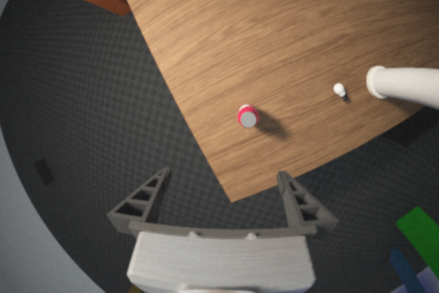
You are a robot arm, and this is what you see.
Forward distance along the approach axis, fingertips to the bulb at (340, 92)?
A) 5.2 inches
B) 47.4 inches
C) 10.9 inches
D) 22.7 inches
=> C
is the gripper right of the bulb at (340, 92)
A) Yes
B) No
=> B
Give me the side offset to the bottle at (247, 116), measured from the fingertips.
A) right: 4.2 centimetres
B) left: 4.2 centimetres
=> A
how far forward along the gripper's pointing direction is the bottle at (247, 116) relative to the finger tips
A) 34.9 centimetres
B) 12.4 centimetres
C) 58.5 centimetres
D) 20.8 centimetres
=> D
